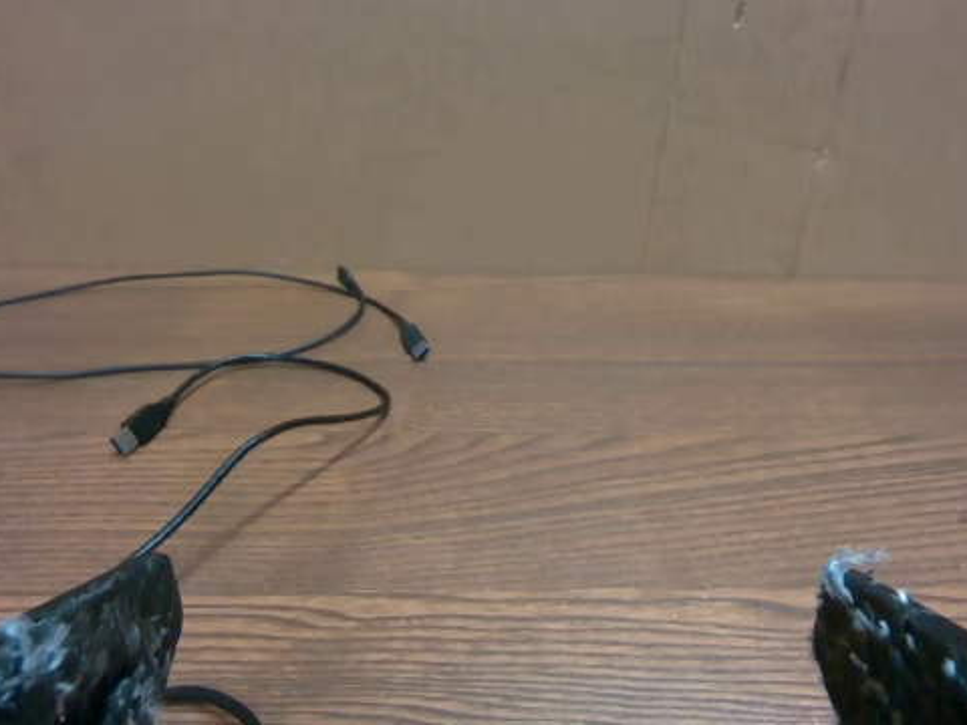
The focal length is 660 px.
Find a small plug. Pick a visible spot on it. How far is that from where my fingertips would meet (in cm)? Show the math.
Where the fingertips would meet: at (500, 595), depth ~ 9.5 cm
Small plug: at (146, 423), depth ~ 39.5 cm
Forward = object depth - fingertip depth = 39.5 - 9.5 = 30.0 cm
Right of the fingertips ~ -21.8 cm
Down from the fingertips ~ 0.3 cm
Straight-line distance = sqrt(forward**2 + right**2 + down**2) = sqrt(30.0**2 + (-21.8)**2 + 0.3**2) = 37.1 cm
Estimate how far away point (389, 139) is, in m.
0.558
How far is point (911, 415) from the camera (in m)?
0.432
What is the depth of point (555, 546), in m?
0.323
